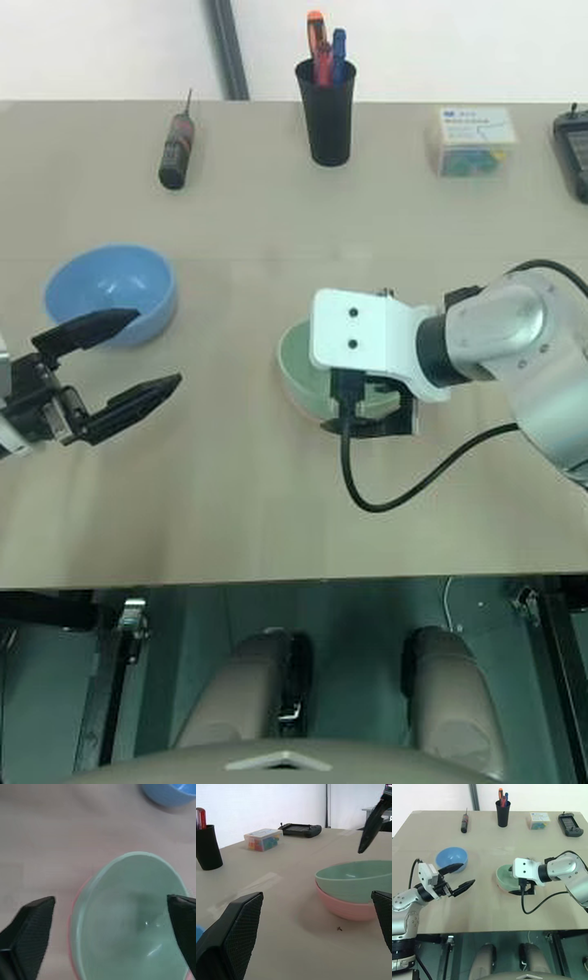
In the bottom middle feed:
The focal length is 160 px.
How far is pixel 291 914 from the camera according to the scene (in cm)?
28.9

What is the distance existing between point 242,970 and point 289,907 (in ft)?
0.784

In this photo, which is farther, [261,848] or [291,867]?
[261,848]

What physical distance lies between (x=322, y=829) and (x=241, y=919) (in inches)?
33.12

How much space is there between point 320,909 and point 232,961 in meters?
0.238

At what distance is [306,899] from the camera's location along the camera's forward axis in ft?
1.044

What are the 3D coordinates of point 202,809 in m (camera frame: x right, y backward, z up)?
(-0.256, -0.463, 0.205)

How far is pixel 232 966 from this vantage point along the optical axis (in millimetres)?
63

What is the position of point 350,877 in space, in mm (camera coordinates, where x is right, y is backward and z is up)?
(111, -313, 9)

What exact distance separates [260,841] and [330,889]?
1.507ft

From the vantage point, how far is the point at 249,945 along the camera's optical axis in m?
0.079

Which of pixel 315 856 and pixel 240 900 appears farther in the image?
pixel 315 856

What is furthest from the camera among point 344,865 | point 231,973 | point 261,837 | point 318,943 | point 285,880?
point 261,837

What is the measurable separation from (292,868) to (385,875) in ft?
0.981

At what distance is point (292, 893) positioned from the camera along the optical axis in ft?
1.142

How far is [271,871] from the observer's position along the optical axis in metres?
0.466

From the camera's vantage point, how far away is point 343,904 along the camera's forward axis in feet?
0.744

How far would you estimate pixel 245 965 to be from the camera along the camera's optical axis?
73 mm

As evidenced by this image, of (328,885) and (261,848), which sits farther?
(261,848)

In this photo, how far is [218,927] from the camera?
0.064 meters

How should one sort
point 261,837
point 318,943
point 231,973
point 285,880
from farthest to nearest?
point 261,837 > point 285,880 > point 318,943 > point 231,973

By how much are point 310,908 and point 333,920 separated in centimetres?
5.3

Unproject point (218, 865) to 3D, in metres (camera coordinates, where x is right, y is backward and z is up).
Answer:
(-0.246, -0.541, 0.054)
